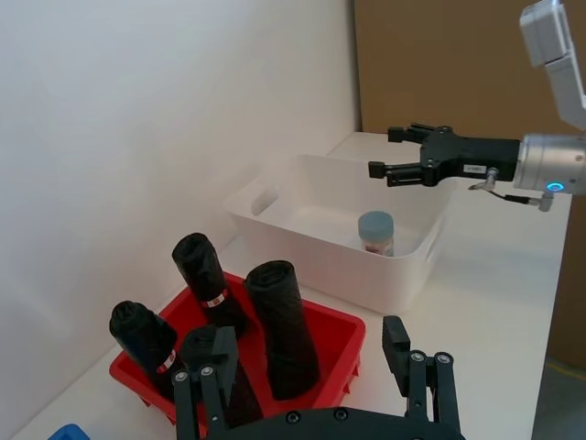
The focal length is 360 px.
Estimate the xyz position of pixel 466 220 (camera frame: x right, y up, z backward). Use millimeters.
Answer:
(290, -9, -606)

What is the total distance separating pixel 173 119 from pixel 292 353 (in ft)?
1.191

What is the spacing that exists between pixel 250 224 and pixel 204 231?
13.5 centimetres

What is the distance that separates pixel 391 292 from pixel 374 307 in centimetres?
4.7

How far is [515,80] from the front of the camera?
722 millimetres

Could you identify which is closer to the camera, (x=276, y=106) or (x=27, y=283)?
(x=27, y=283)

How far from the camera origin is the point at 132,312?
33.5cm

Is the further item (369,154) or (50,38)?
(369,154)

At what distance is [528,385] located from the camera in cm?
37.5

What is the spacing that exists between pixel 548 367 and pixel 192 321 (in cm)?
109.3

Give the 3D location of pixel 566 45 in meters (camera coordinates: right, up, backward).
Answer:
(0.220, 0.137, -0.290)

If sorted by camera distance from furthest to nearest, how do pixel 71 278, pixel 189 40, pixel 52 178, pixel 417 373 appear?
pixel 189 40, pixel 71 278, pixel 52 178, pixel 417 373

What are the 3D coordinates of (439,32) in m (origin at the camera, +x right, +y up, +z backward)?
(0.306, 0.386, -0.758)

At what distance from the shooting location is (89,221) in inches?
17.73

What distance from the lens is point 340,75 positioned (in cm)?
88.4

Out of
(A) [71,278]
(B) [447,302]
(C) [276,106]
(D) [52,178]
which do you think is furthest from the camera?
(C) [276,106]

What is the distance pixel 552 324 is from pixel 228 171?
3.209ft

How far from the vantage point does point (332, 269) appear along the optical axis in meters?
0.472

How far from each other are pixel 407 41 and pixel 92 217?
73.3 centimetres

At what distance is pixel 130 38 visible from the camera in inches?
17.59

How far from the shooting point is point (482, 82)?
757mm

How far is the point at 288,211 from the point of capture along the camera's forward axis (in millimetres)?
674

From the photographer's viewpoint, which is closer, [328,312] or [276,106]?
[328,312]
